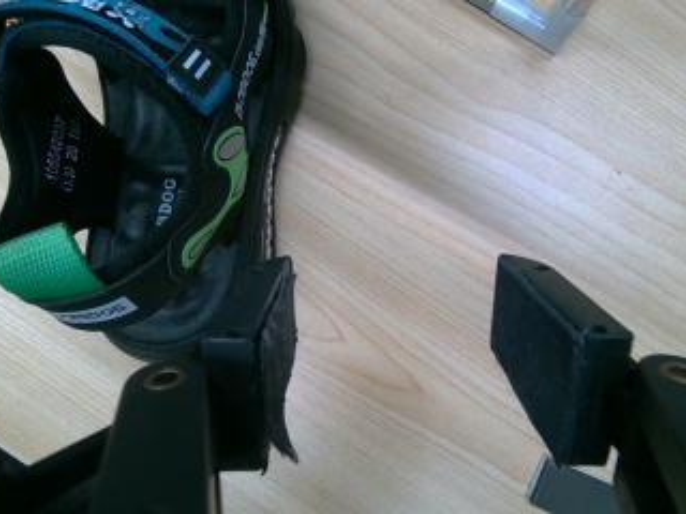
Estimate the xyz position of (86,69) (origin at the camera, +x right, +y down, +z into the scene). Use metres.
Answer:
(-0.117, -0.085, 0.214)

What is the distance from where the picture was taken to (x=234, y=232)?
6.82 inches

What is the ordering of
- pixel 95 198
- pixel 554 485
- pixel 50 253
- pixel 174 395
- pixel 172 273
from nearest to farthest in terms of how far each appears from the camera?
pixel 174 395
pixel 50 253
pixel 172 273
pixel 95 198
pixel 554 485

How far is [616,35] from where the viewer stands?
0.676 feet

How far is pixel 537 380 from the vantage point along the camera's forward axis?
3.20 inches

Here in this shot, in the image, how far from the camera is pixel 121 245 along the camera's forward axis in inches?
7.02

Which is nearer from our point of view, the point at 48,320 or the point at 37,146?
the point at 37,146

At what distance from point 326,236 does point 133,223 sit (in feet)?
0.253

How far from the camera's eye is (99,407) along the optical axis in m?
0.204

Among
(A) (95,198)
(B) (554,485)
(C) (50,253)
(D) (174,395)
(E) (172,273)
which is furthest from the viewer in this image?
(B) (554,485)

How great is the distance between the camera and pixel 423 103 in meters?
0.207

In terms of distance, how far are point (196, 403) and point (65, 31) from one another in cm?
11.3

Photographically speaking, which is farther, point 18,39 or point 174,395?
point 18,39

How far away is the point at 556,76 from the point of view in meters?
0.206

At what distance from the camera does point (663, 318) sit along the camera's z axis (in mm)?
197

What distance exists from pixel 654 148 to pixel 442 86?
98mm

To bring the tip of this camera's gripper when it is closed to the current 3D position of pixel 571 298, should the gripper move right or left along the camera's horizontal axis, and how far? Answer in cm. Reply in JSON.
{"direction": "right", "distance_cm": 2.7}

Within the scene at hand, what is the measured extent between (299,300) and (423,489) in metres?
0.096

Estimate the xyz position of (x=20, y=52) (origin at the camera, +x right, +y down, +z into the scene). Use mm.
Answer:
(-91, -58, 134)

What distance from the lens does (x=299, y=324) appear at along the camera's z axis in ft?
0.666

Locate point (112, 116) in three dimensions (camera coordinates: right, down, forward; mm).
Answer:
(-91, -56, 187)

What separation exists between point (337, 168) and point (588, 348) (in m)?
0.154

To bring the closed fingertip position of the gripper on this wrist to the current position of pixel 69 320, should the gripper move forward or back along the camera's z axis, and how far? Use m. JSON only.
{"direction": "forward", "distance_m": 0.021}

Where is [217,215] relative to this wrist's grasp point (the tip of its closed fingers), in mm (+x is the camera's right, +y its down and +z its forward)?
(-53, -22, 42)

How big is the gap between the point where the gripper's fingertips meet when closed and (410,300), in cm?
9.2

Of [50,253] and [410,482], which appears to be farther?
[410,482]
